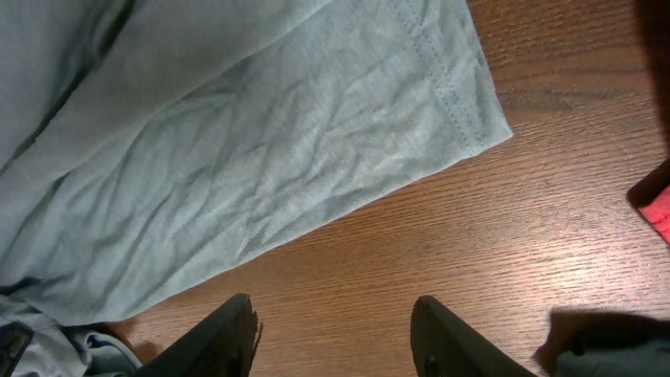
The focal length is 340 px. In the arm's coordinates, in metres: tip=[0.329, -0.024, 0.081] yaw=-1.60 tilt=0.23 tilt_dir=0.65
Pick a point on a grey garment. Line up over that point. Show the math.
Grey garment: at (259, 110)
Going straight down, the gripper lands at: (357, 210)
Gap right in the picture ≈ -0.052 m
Gap up in the picture ≈ 0.052 m
Picture right, in the arm's axes = (cos(yaw), sin(yaw)) = (cos(-1.60), sin(-1.60)) = (-0.029, -1.000)
Picture up, in the arm's axes = (-sin(yaw), cos(yaw)) = (1.000, -0.029)
Move = gap right × picture right + gap up × picture up = -0.052 × (-0.029, -1.000) + 0.052 × (1.000, -0.029) = (0.054, 0.050) m
Goal = tip + move = (0.329, -0.024) + (0.054, 0.050) = (0.383, 0.026) m
Length of the move = √(0.054² + 0.050²) = 0.074 m
Lined up before the move (within 0.02 m)? 0.074 ≥ 0.02, so no
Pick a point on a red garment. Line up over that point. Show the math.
Red garment: at (654, 211)
Going straight down, the gripper lands at: (357, 210)
Gap right in the picture ≈ 0.135 m
Gap up in the picture ≈ 0.009 m
Picture right, in the arm's axes = (cos(yaw), sin(yaw)) = (cos(-1.60), sin(-1.60)) = (-0.029, -1.000)
Picture up, in the arm's axes = (-sin(yaw), cos(yaw)) = (1.000, -0.029)
Move = gap right × picture right + gap up × picture up = 0.135 × (-0.029, -1.000) + 0.009 × (1.000, -0.029) = (0.005, -0.135) m
Goal = tip + move = (0.329, -0.024) + (0.005, -0.135) = (0.334, -0.159) m
Length of the move = √(0.005² + (-0.135)²) = 0.135 m
Lined up before the move (within 0.02 m)? 0.135 ≥ 0.02, so no
